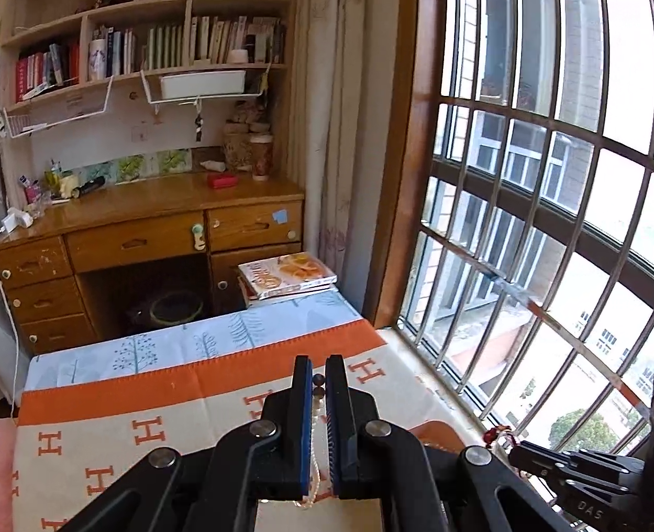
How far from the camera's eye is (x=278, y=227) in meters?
1.107

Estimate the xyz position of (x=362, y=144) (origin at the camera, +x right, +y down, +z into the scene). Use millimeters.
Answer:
(117, -397, 1000)

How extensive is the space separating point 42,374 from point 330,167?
99.8 cm

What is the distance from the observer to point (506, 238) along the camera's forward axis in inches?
27.26

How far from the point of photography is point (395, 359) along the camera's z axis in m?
0.527

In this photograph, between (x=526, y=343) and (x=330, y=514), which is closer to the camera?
(x=330, y=514)

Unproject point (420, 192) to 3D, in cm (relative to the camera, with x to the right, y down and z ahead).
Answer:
(28.2, -22.3, 92.3)

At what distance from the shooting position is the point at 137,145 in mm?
1204

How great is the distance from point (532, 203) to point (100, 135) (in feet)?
5.248

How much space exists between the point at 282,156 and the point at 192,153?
456 mm

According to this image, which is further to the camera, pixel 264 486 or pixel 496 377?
pixel 496 377

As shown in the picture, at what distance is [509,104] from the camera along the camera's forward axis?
0.583m

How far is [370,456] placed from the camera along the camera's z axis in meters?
0.069

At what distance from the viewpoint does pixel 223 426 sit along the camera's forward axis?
38.5cm

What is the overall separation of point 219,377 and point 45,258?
0.851 metres

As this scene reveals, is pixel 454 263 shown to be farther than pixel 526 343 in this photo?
Yes

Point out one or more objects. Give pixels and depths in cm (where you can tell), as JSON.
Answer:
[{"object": "blanket", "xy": [188, 432], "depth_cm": 36.7}, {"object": "wooden desk", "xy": [146, 212], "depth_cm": 89.2}, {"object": "pearl strand", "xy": [317, 414]}]

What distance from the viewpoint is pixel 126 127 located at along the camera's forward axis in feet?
3.733
